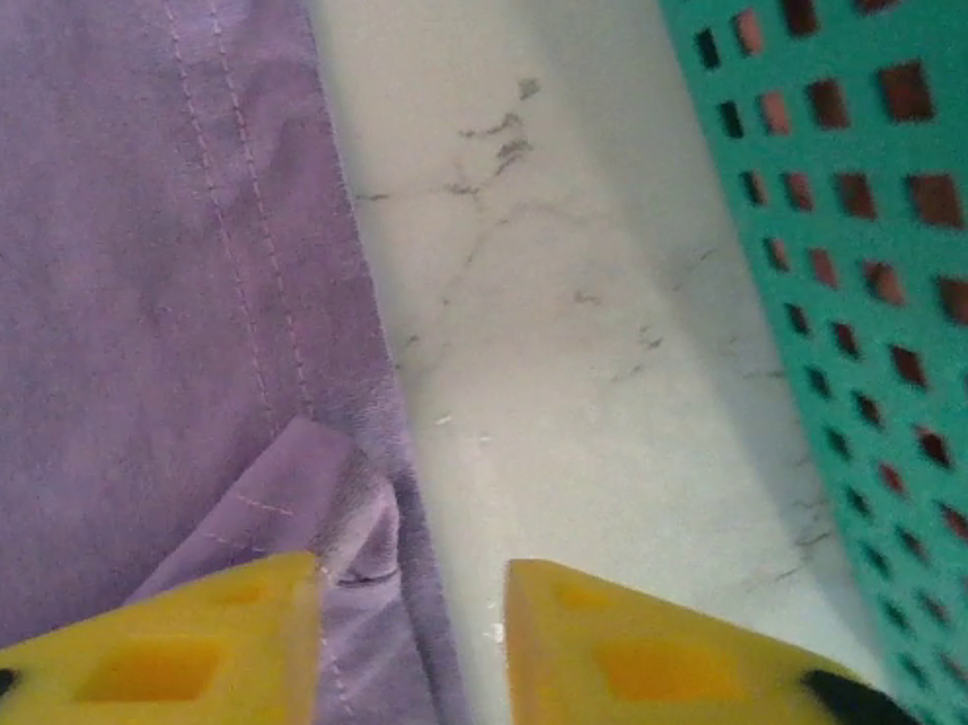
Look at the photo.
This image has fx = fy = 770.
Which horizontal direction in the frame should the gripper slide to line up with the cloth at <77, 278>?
Left
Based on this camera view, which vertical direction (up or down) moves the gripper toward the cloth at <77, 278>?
Up
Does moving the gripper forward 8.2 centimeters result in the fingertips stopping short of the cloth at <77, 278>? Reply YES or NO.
NO
